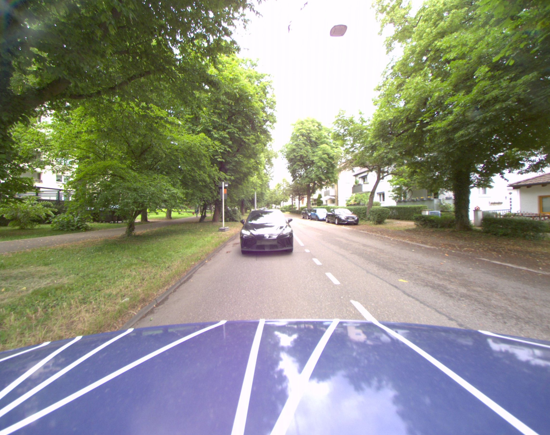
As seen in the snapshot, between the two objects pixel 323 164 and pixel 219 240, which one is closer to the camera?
pixel 219 240

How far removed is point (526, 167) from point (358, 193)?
19.6 m

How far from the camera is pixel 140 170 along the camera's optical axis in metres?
9.34

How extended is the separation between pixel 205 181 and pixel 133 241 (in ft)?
14.0

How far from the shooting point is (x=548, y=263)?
6.78 metres

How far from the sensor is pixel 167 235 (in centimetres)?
1174

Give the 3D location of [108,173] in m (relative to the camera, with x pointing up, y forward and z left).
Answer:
(1.37, 6.47, 5.17)

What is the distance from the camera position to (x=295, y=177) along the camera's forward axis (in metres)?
40.5

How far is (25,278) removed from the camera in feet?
14.1

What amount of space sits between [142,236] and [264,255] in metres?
7.47

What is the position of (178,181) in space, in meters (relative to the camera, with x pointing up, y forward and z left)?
(1.70, 9.98, 4.55)

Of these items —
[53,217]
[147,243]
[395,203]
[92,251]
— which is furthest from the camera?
[395,203]

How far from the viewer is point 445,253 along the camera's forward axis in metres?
7.77

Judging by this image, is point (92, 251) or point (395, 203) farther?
point (395, 203)

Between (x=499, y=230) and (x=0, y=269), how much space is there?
54.1ft

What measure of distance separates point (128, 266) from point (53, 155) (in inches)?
183

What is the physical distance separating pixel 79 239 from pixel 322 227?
15.5 meters

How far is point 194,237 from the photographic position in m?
11.3

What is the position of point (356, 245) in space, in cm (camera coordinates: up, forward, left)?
(-116, 951, -341)

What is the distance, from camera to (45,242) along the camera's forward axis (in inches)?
348

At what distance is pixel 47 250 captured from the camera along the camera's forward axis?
714 centimetres

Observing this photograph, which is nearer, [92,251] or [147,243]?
[92,251]

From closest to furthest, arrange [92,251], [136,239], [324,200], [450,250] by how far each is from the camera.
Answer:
[92,251] → [450,250] → [136,239] → [324,200]
